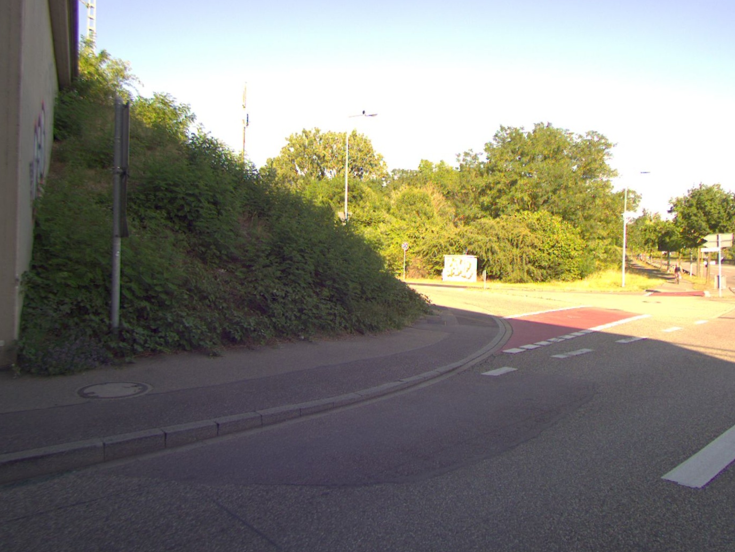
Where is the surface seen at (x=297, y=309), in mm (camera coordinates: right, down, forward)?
(-1301, 588, 9747)

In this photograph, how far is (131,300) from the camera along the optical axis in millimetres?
7938

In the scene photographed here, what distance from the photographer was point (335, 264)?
1123 centimetres

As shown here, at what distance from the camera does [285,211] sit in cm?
1116

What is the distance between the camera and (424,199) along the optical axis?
1995 inches

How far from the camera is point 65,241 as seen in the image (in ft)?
25.7

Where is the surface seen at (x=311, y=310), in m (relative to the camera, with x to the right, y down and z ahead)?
(-1.02, 0.59, 9.51)

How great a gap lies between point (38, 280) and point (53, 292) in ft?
1.20

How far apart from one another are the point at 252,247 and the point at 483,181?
156ft

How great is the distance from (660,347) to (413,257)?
116ft

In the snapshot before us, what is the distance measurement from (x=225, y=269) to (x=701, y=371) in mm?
8261

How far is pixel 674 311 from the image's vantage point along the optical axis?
18.4m

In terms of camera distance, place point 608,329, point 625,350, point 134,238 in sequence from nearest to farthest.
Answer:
point 134,238 < point 625,350 < point 608,329

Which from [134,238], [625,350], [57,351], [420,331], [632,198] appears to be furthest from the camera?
[632,198]

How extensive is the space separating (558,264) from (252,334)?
37500 mm

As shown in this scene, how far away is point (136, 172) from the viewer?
10.9 metres

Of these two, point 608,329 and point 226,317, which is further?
point 608,329

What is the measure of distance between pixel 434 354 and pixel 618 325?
739cm

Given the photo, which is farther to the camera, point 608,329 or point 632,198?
point 632,198

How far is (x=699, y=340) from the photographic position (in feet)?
38.4

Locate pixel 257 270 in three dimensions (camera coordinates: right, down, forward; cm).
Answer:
(-208, -11, 995)

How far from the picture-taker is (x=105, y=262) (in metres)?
7.74

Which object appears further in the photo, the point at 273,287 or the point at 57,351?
the point at 273,287
